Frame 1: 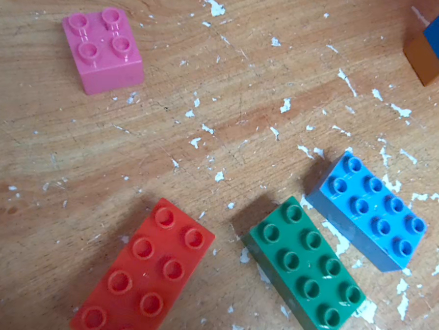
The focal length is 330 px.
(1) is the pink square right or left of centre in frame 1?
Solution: left
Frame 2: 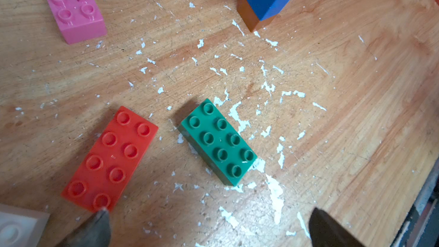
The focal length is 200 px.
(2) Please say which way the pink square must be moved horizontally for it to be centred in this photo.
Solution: right
